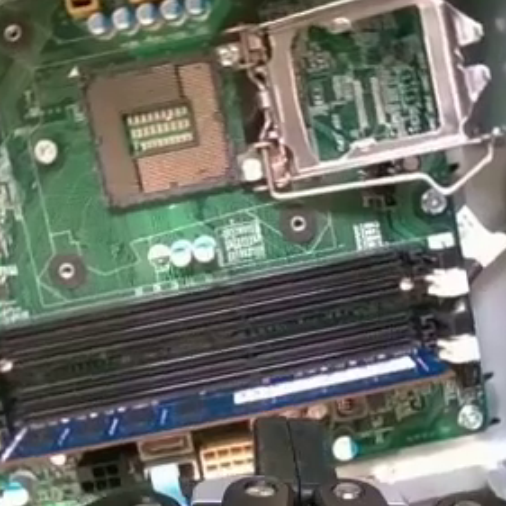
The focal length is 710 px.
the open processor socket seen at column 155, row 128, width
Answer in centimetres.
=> A grasp on the open processor socket seen at column 155, row 128 requires a jaw opening of about 3.9 cm.
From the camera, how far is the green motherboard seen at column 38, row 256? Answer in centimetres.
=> Measured from the camera, the green motherboard seen at column 38, row 256 is 22.4 cm away.
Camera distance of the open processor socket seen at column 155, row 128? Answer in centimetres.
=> The camera sees the open processor socket seen at column 155, row 128 at a depth of 22.0 cm.
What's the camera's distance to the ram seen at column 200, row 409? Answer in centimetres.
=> The estimated depth of the ram seen at column 200, row 409 from the camera is 20.6 cm.
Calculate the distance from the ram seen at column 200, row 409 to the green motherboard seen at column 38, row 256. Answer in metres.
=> The ram seen at column 200, row 409 and the green motherboard seen at column 38, row 256 sit about 0.071 m from each other.
